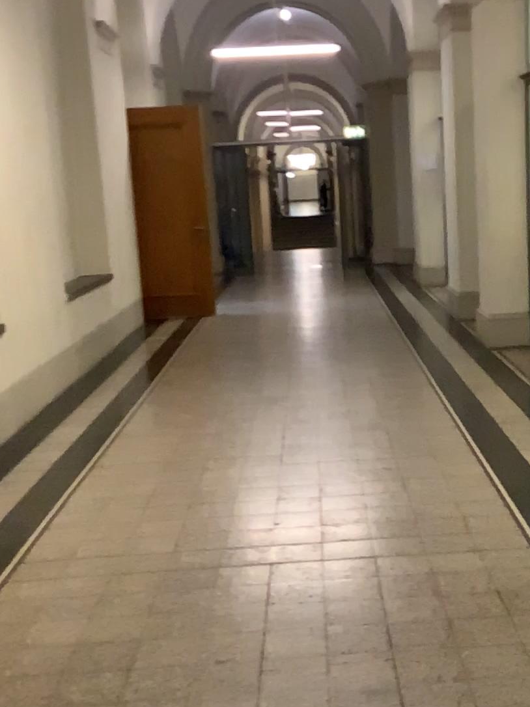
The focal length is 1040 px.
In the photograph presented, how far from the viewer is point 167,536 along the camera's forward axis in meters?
4.32

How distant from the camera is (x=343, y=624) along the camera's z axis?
336 cm

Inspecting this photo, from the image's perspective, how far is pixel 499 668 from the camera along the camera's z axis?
2.98 metres

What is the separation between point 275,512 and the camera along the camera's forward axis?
4519 mm

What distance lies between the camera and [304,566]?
3.90m

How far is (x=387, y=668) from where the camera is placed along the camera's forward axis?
304 centimetres
